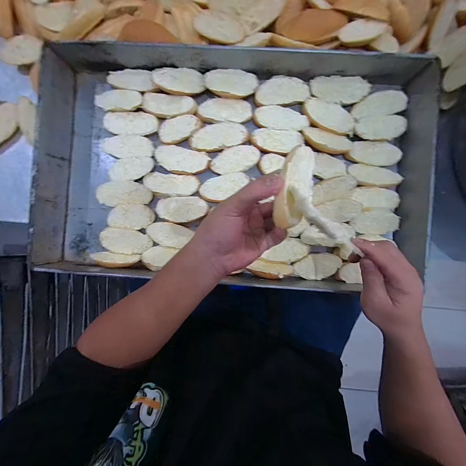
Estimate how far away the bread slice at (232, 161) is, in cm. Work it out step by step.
Endpoints: (210, 163), (260, 156)
True size ≈ 8.8 cm
Size in pixels = √((260 − 210)² + (163 − 156)²) = 50 px
Focal length ≈ 220 px
Distance = focal length × true size ÷ size in pixels = 220 × 8.8 ÷ 50 = 38.7 cm
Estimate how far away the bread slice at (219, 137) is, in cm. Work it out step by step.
Endpoints: (189, 143), (248, 131)
True size ≈ 10.5 cm
Size in pixels = √((248 − 189)² + (143 − 131)²) = 60 px
Distance = focal length × true size ÷ size in pixels = 220 × 10.5 ÷ 60 = 38.5 cm
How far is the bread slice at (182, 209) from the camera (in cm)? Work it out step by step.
Endpoints: (155, 210), (209, 208)
True size ≈ 9.5 cm
Size in pixels = √((209 − 155)² + (210 − 208)²) = 54 px
Distance = focal length × true size ÷ size in pixels = 220 × 9.5 ÷ 54 = 38.7 cm
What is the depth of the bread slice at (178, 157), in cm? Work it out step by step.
Endpoints: (154, 153), (207, 167)
True size ≈ 9.8 cm
Size in pixels = √((207 − 154)² + (167 − 153)²) = 55 px
Distance = focal length × true size ÷ size in pixels = 220 × 9.8 ÷ 55 = 39.2 cm
